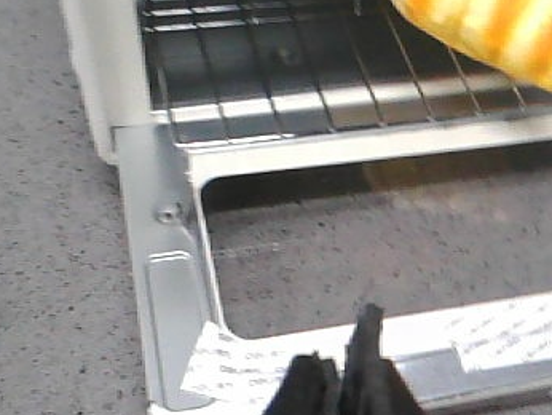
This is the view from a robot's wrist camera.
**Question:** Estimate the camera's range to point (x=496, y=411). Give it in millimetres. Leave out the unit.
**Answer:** 331

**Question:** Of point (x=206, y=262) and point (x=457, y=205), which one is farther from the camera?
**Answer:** point (x=457, y=205)

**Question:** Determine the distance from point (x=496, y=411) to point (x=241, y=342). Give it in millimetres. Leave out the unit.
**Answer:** 117

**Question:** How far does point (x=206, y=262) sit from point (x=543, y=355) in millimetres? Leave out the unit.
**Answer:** 145

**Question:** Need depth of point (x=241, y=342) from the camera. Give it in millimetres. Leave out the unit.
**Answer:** 311

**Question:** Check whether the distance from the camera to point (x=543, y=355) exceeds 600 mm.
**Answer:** No.

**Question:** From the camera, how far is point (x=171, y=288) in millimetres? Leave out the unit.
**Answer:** 323

